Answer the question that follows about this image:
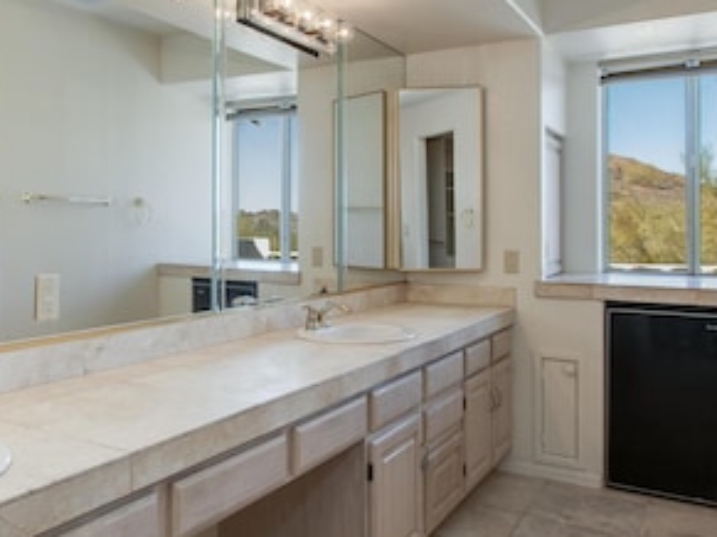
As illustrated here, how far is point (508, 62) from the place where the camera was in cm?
364

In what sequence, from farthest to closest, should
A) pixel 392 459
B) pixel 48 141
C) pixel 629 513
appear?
pixel 629 513
pixel 392 459
pixel 48 141

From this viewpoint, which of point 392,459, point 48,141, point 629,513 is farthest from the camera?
point 629,513

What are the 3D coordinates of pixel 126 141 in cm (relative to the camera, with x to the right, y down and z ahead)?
(-83, -45, 229)

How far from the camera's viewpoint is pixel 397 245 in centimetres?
368

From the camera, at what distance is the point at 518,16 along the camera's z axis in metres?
3.22

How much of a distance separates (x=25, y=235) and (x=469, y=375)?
6.38 ft

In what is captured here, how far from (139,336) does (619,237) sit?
3.20 m

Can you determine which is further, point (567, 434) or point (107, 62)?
point (567, 434)

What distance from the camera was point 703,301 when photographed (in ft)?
11.2

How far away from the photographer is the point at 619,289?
11.5 feet

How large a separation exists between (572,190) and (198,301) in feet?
8.80

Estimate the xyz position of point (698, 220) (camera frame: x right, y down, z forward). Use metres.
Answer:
(1.86, -0.29, 4.20)

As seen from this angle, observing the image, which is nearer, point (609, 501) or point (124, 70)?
point (124, 70)

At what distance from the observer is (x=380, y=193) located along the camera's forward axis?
141 inches

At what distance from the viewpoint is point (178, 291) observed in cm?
239

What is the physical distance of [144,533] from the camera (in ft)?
4.22

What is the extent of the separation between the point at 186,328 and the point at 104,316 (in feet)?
0.95

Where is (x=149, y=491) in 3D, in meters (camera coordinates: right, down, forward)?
(-0.41, 0.43, 1.31)

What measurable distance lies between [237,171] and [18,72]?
3.30ft

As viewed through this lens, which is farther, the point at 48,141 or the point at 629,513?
the point at 629,513

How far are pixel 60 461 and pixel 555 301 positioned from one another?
2.90 meters

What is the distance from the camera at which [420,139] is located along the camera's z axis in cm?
366
